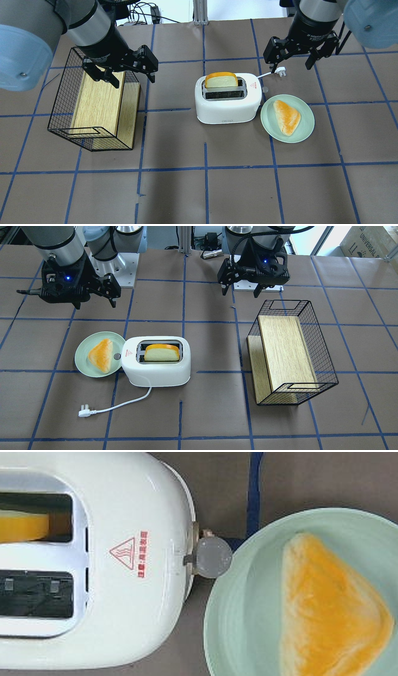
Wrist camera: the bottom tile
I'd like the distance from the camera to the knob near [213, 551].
32.1 centimeters
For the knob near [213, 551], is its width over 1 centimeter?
yes
